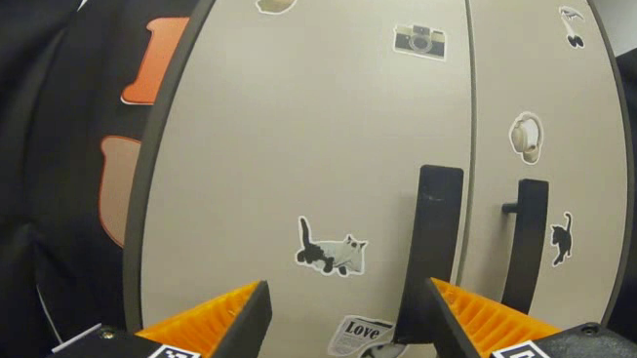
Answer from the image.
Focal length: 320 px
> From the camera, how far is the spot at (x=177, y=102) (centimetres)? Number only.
27.3
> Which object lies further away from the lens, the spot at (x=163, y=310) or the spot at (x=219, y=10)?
spot at (x=219, y=10)
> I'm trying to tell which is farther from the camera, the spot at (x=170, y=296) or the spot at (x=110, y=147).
spot at (x=110, y=147)
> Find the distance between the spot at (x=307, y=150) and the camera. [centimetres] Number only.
27.5
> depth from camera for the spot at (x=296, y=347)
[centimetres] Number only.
25.0
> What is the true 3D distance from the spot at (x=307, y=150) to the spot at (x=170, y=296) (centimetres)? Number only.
20.6
